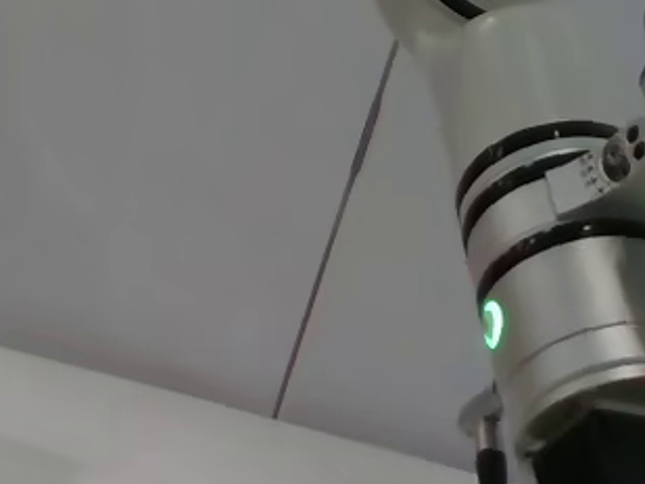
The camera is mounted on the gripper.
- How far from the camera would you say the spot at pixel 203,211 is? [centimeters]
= 74
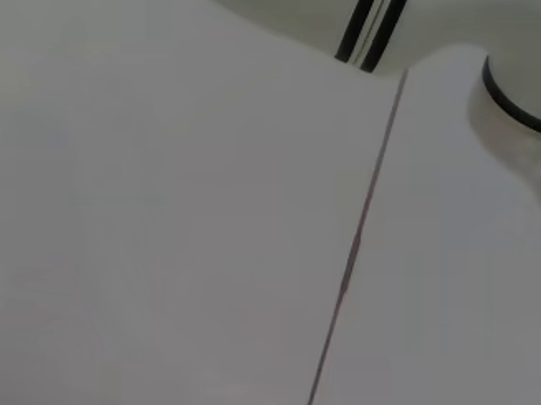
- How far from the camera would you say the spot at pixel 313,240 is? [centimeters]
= 77
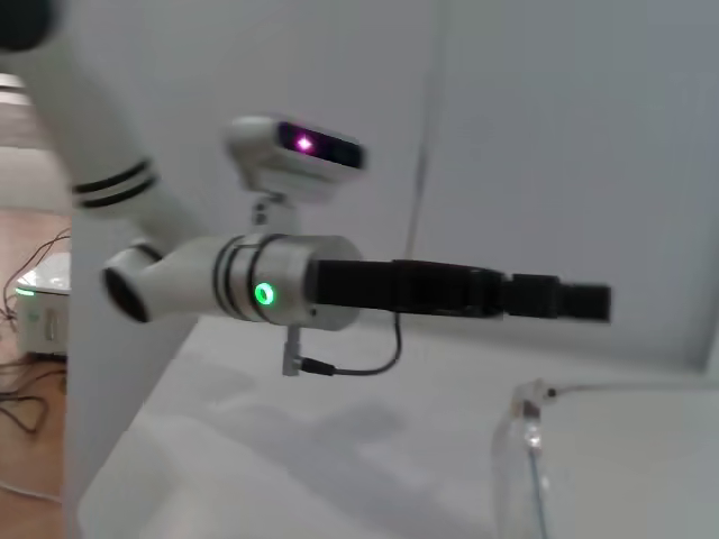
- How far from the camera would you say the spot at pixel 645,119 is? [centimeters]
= 72
